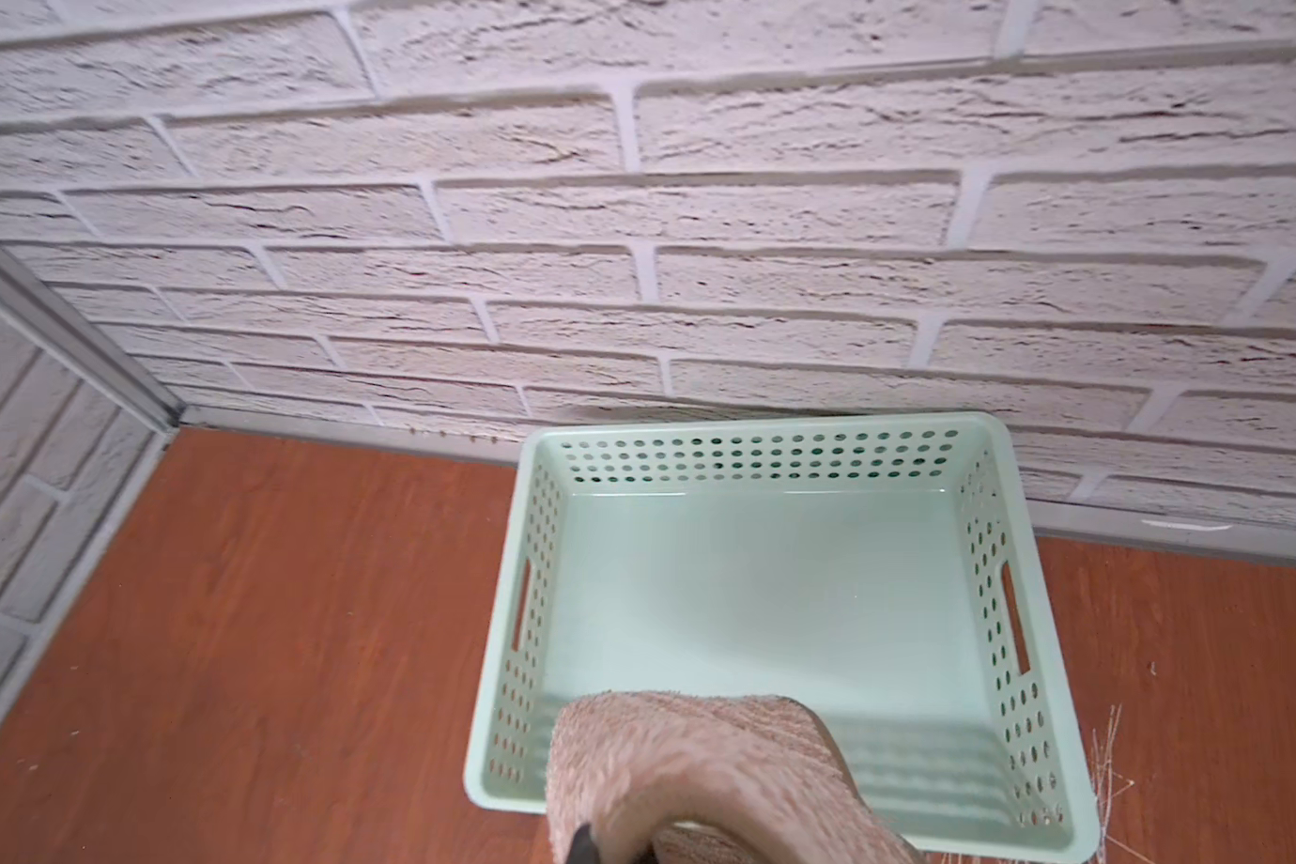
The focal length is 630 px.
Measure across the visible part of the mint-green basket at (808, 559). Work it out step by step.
Physical size ≈ 34.6 cm
Edge pixels: (497, 587), (1056, 642)
Size in the image = √((1056 - 497)² + (642 - 587)²) = 562 px
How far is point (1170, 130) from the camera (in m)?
0.266
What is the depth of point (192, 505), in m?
0.661
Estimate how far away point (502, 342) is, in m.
0.487
